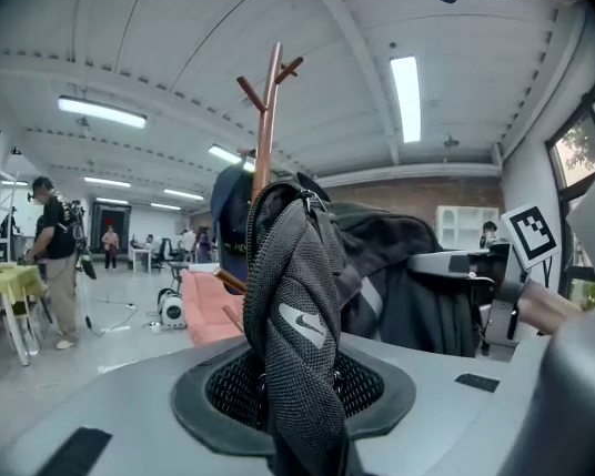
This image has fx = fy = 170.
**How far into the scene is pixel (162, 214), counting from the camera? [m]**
approximately 4.568 m

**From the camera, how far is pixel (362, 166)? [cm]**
approximately 332.7 cm

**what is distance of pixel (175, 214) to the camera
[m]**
approximately 4.892 m

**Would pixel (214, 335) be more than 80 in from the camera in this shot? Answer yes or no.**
no

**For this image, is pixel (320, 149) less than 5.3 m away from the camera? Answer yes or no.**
yes

